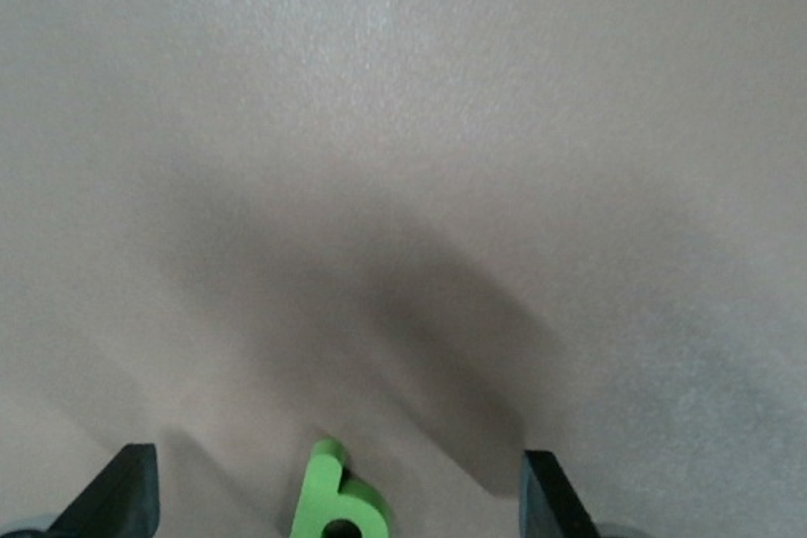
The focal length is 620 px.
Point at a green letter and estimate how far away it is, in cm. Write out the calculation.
Position in the image: (339, 524)
Opposite edges: (299, 502), (387, 524)
Span in pixels = sqrt((387 - 299)^2 + (524 - 502)^2) = 91 px
Real span: about 2.2 cm
Distance = focal length * real span / span in pixels = 620 * 2.2 / 91 = 15.0 cm
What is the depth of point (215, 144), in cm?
14.9
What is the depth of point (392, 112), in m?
0.14
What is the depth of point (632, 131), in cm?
14.0
